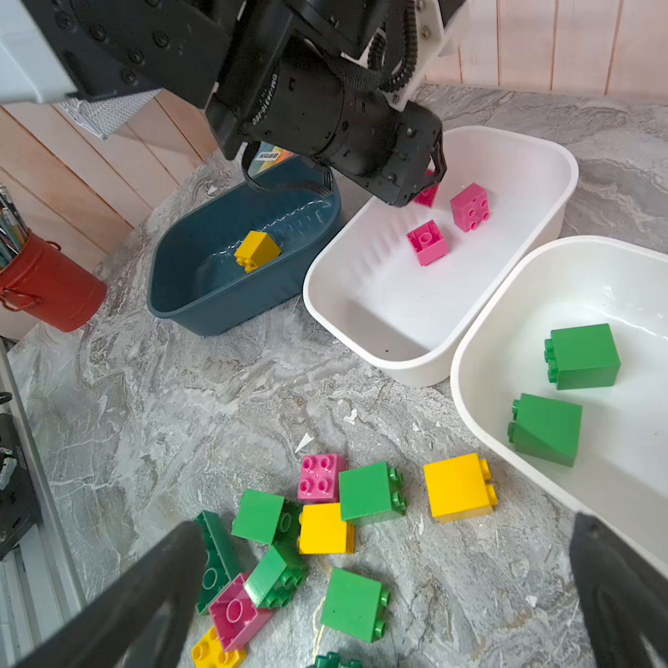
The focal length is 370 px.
### Sweeping your eyes left to right across the picture, which one do you see second, the green brick located at column 357, row 597 or the green lego located at column 580, row 349?
[a] the green lego
[b] the green brick
[a]

### If I drag the green lego located at column 580, row 349 straight away from the green brick located at column 357, row 597, which way does it move in the image, left or right?
[a] right
[b] left
[a]

### Scanning the photo from top to bottom, do you reach the green brick located at column 357, row 597 after the green lego located at column 580, row 349?
[a] yes
[b] no
[a]

